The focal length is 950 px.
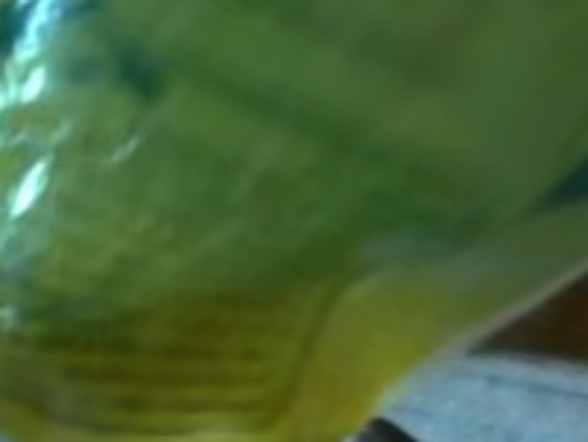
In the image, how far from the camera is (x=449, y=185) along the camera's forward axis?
0.091m

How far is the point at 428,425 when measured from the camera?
12.0 cm

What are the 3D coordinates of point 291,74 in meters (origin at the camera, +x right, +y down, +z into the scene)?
(0.000, -0.012, 0.082)

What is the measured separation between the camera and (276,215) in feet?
0.282

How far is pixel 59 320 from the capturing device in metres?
0.082

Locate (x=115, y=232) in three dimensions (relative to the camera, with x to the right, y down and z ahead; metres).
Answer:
(-0.015, 0.001, 0.081)

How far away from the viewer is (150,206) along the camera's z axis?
0.268 feet

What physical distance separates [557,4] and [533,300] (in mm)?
36

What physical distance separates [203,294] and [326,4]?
2.7 centimetres

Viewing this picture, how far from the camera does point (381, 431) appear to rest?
0.094 m

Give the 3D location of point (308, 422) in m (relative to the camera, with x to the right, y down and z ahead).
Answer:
(0.001, 0.019, 0.097)

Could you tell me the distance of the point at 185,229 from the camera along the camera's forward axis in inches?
3.28

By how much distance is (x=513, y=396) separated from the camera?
0.116 meters

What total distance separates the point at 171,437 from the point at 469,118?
0.039 metres

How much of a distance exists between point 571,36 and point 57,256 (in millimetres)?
47

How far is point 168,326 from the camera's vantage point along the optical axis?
85mm

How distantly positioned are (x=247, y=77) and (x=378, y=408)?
0.050 metres
